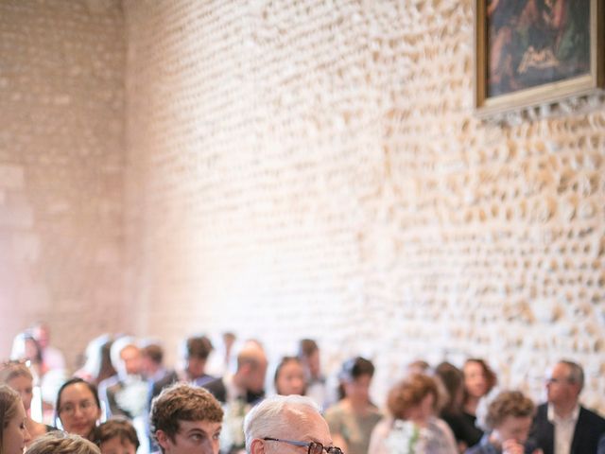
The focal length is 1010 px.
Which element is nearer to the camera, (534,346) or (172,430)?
(172,430)

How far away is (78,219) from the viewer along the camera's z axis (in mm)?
15086

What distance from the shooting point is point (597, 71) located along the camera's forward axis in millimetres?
7266

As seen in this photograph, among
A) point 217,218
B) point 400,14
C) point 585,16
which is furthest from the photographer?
point 217,218

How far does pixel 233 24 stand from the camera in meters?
12.7

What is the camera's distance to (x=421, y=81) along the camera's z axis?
30.3 feet

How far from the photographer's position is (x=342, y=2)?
1046 centimetres

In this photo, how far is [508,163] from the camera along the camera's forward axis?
8.22m

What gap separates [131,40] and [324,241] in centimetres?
635

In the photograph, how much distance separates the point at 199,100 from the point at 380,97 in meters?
4.31

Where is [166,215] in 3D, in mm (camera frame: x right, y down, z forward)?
(-1927, -168, 14305)

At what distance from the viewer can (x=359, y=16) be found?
10148 millimetres

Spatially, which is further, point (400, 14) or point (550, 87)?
point (400, 14)

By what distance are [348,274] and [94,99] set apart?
6716mm

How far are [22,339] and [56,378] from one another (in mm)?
1635

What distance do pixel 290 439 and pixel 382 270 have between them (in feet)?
23.2

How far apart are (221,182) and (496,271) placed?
17.6ft

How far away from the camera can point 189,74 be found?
1384 cm

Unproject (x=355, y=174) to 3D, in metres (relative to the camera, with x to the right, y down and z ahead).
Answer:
(0.54, -0.53, 10.11)

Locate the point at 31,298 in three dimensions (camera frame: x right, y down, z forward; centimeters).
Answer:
(-391, 103, 1452)

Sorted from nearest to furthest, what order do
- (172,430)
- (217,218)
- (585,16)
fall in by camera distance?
(172,430) < (585,16) < (217,218)

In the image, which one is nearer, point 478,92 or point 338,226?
point 478,92

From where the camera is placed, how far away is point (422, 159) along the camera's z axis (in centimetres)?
920
